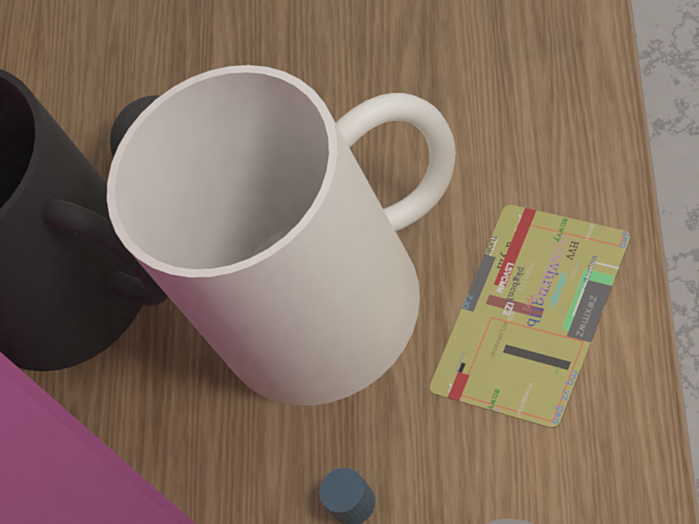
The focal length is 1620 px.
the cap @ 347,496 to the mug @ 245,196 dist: 5.1 inches
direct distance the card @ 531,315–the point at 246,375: 4.4 inches
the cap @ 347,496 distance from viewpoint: 23.6 inches
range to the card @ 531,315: 24.7 inches
